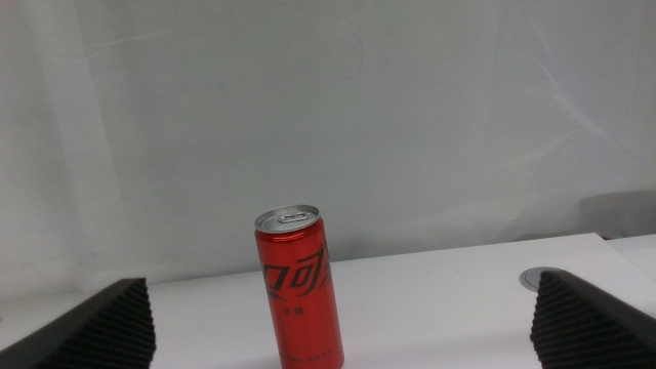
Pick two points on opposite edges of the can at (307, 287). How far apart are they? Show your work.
Actual span ≈ 5.3 cm
Endpoints: (267, 294), (332, 284)
Span in pixels = √((332 - 267)² + (294 - 284)²) = 66 px
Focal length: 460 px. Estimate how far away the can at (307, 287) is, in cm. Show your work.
Distance = focal length · actual span / span in pixels = 460 · 5.3 / 66 = 36.9 cm
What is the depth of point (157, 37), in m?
0.54
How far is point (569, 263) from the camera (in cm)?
52.7
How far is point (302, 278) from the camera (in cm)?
35.8
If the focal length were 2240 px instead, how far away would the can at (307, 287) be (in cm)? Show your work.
Distance = focal length · actual span / span in pixels = 2240 · 5.3 / 66 = 179.9 cm
